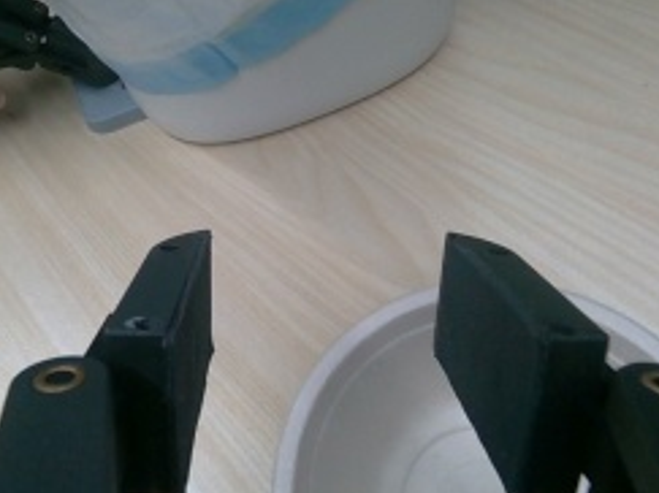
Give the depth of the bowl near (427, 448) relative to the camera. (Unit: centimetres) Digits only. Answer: 21.8
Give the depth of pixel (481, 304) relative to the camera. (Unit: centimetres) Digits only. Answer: 9.0
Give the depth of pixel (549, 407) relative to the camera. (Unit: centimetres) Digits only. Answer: 7.6
